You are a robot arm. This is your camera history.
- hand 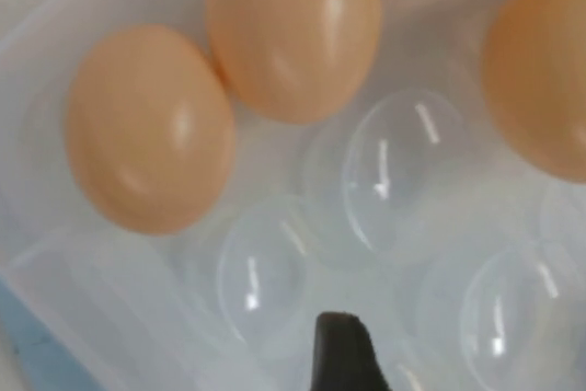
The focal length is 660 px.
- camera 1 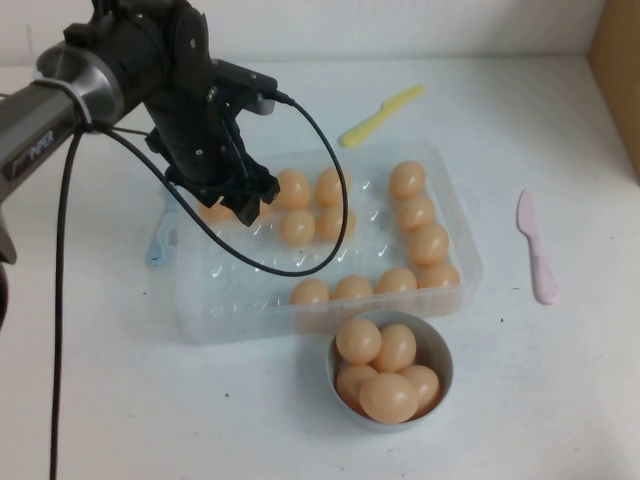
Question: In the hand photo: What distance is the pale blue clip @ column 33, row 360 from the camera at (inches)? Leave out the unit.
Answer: 8.4

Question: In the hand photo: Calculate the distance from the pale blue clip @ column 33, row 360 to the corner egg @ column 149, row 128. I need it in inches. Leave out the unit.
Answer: 4.0

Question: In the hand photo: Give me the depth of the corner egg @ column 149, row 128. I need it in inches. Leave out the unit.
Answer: 5.9

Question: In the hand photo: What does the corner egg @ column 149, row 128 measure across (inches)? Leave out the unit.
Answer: 1.6

